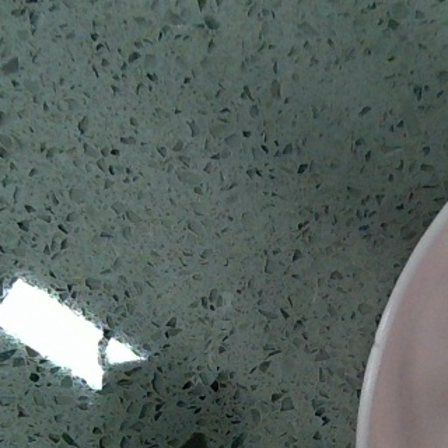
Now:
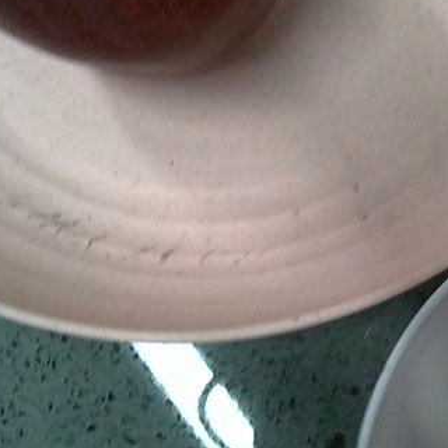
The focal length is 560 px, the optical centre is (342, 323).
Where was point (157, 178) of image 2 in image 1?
out of view
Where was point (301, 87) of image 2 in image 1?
out of view
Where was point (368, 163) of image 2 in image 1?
out of view
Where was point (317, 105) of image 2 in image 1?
out of view
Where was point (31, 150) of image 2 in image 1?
out of view
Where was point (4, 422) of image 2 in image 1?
out of view
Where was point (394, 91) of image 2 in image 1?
out of view
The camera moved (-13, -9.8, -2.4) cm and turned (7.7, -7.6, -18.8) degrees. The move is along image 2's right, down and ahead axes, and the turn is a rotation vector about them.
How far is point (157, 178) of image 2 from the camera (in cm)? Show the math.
In image 1: out of view, so can't triangulate
Estimated depth ≈ 14.9 cm
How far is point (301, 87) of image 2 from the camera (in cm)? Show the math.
In image 1: out of view, so can't triangulate
Estimated depth ≈ 15.1 cm
